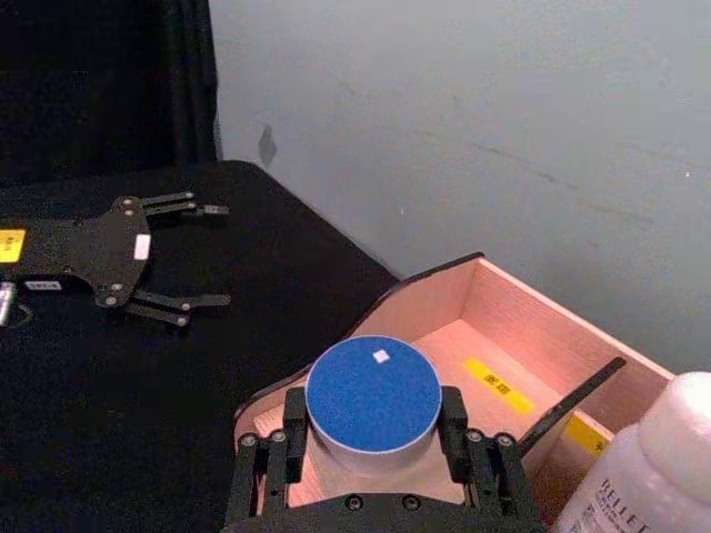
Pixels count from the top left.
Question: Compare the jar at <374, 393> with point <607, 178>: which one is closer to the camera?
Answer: jar at <374, 393>

